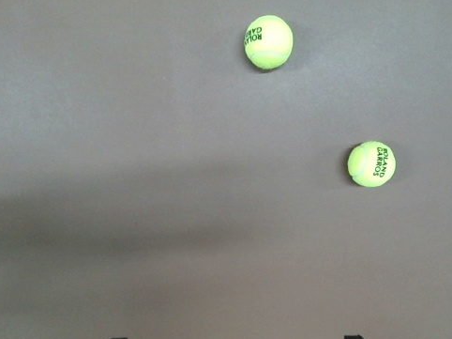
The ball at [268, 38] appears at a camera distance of 19 inches.
